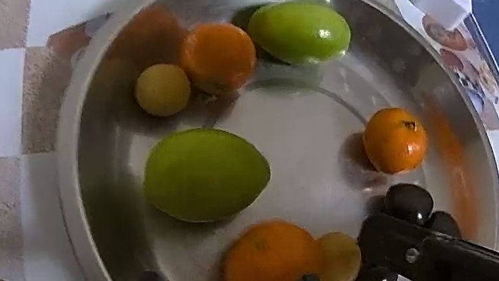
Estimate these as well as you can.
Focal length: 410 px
- vertically in the picture, does the green fruit at (x=202, y=173) go down or up to reach the orange at (x=271, y=254)?
[A] down
[B] up
- [A] down
- From this view, does the green fruit at (x=202, y=173) appear narrower than 4 centimeters?
[A] Yes
[B] No
- [B] No
